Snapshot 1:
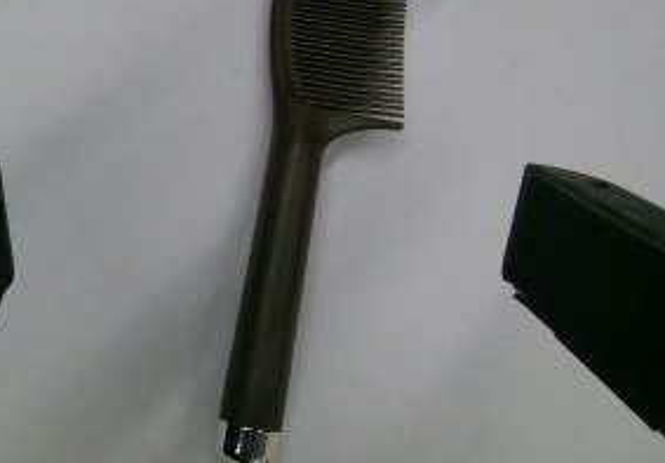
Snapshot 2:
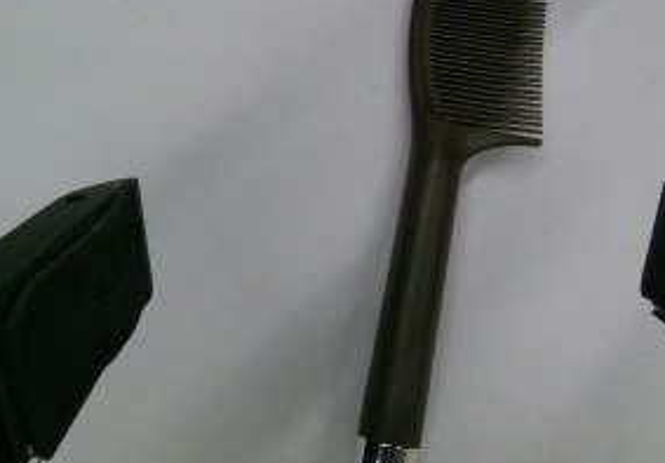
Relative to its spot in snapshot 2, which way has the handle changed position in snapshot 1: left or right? left
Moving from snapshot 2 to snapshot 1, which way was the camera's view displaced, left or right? right
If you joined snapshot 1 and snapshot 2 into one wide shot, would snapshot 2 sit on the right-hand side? no
